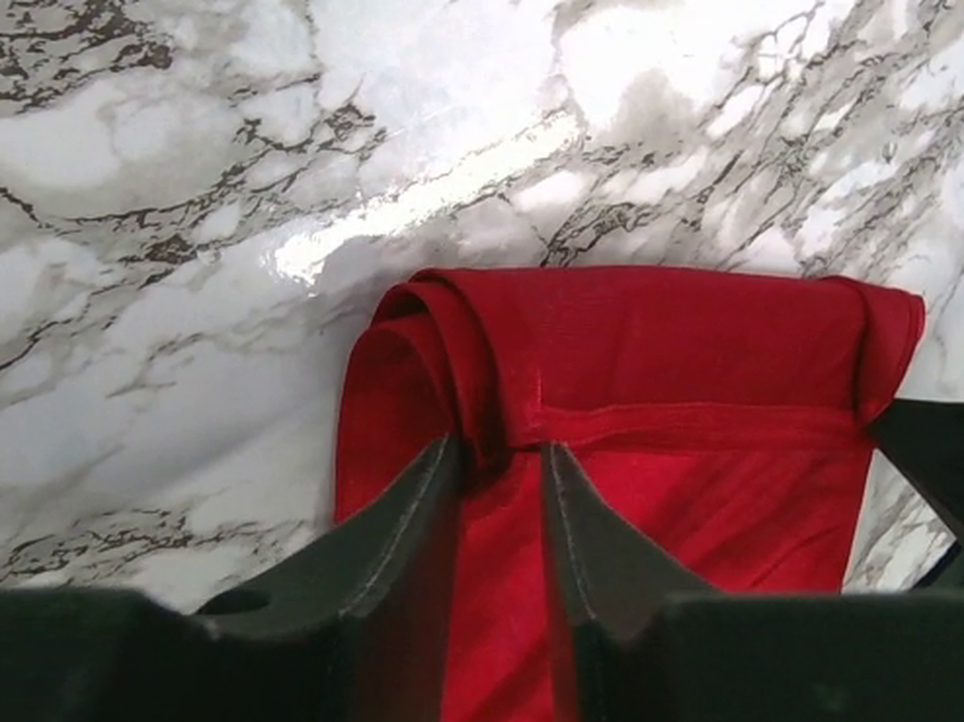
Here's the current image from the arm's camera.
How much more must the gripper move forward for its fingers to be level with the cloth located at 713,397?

6.1 centimeters

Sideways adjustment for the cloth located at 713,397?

6.2 centimeters right

